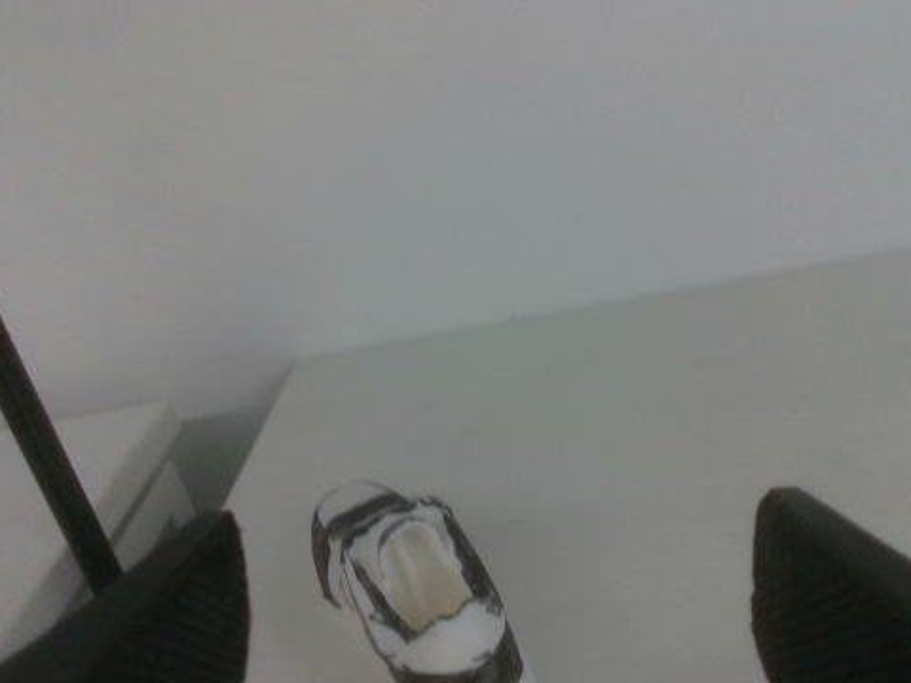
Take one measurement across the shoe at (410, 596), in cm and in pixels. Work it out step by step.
Real size: about 4.7 cm
Opposite edges: (362, 626), (477, 556)
Size in the image = sqrt((477 - 362)^2 + (626 - 556)^2) = 135 px
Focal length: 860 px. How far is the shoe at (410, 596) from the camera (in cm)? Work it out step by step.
Depth = focal length * real size / size in the image = 860 * 4.7 / 135 = 29.9 cm
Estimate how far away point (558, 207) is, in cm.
60.4
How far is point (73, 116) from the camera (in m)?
0.59
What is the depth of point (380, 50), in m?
0.56
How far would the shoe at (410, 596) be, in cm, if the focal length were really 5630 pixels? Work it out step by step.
Depth = focal length * real size / size in the image = 5630 * 4.7 / 135 = 196.0 cm
